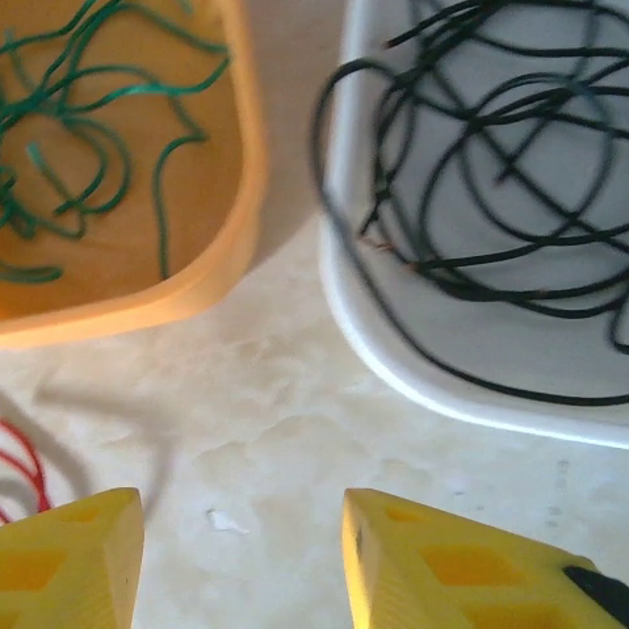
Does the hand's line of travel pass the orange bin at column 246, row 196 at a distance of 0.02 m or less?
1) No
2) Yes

1

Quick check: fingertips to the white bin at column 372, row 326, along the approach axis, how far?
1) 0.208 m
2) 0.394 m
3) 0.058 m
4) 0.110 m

3

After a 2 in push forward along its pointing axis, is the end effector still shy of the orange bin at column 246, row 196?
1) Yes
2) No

1

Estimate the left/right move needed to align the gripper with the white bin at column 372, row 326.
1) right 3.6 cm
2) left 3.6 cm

1

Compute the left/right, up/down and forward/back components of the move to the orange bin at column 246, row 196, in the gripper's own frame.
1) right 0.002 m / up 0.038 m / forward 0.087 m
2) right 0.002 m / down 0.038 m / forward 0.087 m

1

